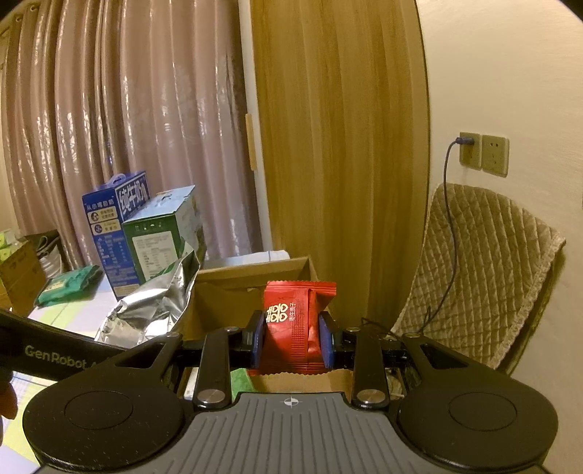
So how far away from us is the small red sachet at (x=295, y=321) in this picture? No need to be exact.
Estimated at 13 centimetres.
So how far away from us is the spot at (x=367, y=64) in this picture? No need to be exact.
Estimated at 58 centimetres.
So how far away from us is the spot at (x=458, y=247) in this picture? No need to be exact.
Estimated at 59 centimetres.
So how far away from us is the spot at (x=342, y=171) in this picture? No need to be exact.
Estimated at 70 centimetres.
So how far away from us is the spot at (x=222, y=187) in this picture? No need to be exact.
Estimated at 144 centimetres.
